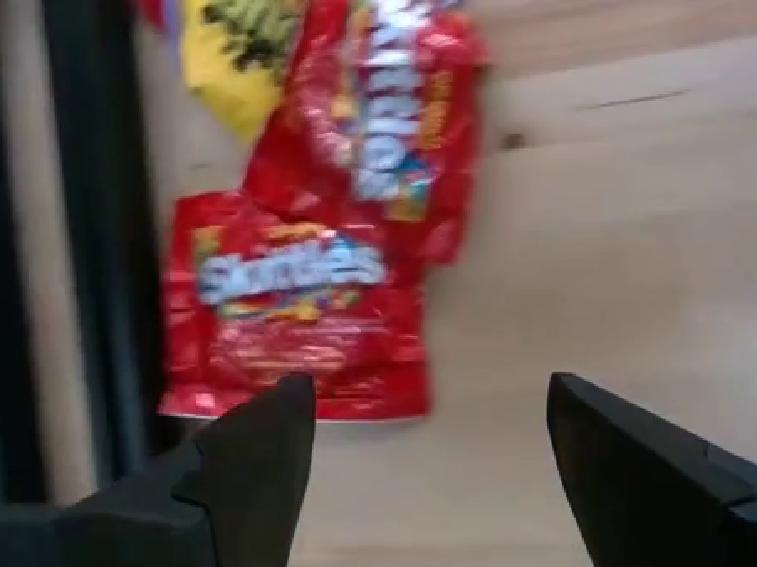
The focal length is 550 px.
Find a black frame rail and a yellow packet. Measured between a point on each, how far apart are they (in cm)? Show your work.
Black frame rail: at (99, 235), depth ≈ 16.7 cm
Yellow packet: at (242, 49), depth ≈ 14.6 cm
Gap across the image ≈ 6.9 cm
Depth gap = 16.7 - 14.6 = 2.1 cm
Total distance = sqrt(gap across the image^2 + depth gap^2) = sqrt(6.9^2 + 2.1^2) = 7.2 cm
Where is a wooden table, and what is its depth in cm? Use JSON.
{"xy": [687, 218], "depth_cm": 14.5}
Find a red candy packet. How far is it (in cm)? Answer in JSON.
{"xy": [294, 319], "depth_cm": 15.2}
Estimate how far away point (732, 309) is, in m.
0.143
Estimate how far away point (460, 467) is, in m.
0.159
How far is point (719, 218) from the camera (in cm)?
14.3
